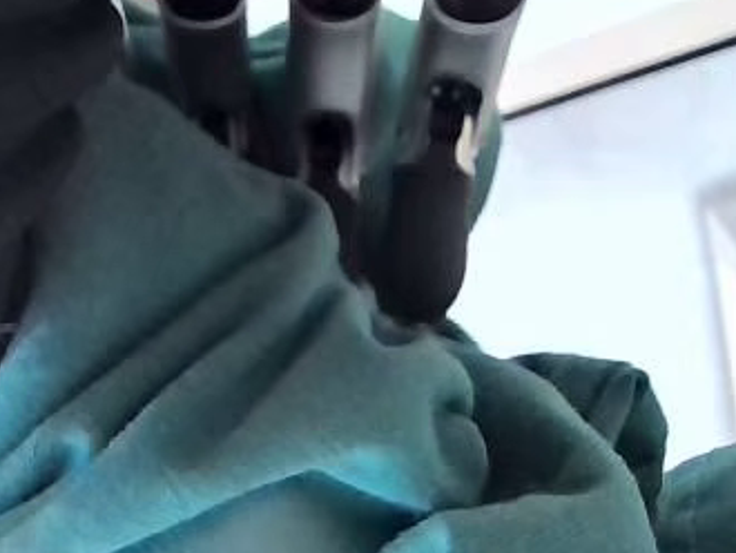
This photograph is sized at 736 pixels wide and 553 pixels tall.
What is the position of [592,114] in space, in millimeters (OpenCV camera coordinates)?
(182, -134, 562)

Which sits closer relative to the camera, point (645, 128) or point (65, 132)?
point (65, 132)

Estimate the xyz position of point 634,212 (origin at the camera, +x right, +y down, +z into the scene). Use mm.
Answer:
(238, -59, 631)

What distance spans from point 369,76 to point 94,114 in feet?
0.166

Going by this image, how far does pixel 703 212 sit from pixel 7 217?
0.658 meters

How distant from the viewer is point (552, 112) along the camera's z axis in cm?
56.2

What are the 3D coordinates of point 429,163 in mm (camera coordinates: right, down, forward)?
(11, -20, 119)

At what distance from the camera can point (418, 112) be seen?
116 mm

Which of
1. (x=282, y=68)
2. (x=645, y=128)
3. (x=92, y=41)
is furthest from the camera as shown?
(x=645, y=128)

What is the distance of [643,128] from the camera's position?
569 mm

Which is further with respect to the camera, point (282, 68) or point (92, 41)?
point (282, 68)

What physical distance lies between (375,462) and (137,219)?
1.44 inches

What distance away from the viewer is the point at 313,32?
95 millimetres

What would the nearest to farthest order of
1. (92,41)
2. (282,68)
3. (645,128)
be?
(92,41) < (282,68) < (645,128)

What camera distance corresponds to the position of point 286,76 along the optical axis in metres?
0.101

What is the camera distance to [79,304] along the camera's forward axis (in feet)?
0.234

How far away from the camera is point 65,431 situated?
0.070 meters

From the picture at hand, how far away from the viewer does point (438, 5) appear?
0.101 meters

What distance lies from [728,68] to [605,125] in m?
0.094

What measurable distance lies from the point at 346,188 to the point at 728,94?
1.739 ft

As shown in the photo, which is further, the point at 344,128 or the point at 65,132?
the point at 344,128

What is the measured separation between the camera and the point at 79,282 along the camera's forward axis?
71 mm

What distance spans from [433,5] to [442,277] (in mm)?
48
